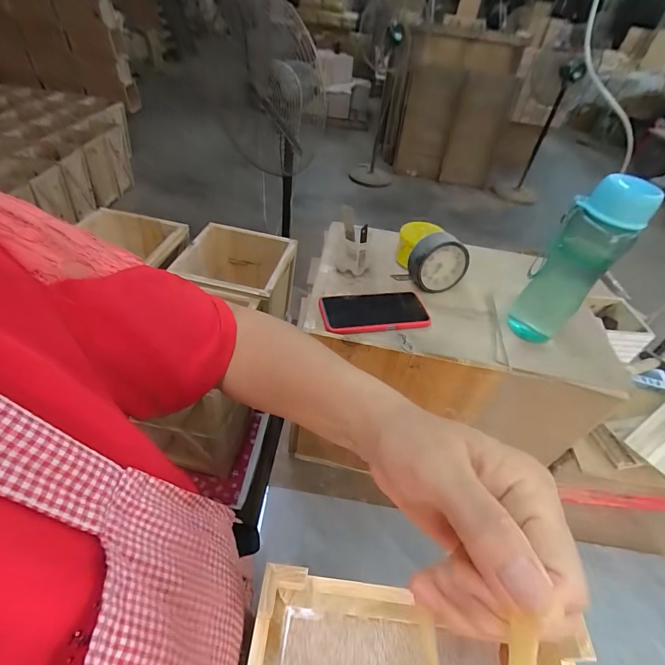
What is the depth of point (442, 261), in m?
0.596
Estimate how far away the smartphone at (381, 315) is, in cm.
57.2
